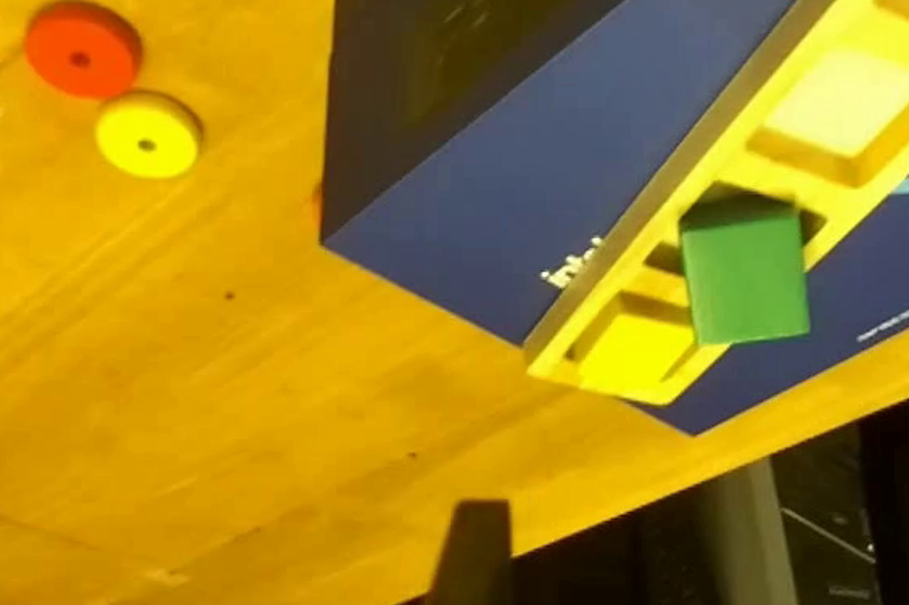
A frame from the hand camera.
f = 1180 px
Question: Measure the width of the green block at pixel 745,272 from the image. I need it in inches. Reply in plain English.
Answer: The span of the green block at pixel 745,272 from edge to edge is 1.3 in.

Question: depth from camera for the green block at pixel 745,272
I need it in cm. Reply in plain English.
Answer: The distance from the camera to the green block at pixel 745,272 is 31.6 cm.

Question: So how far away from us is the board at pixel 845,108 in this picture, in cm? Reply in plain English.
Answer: The board at pixel 845,108 is at a depth of 29.6 cm.

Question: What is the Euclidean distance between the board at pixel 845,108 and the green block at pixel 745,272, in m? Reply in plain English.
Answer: The segment joining the board at pixel 845,108 and the green block at pixel 745,272 has a length of 0.049 m.

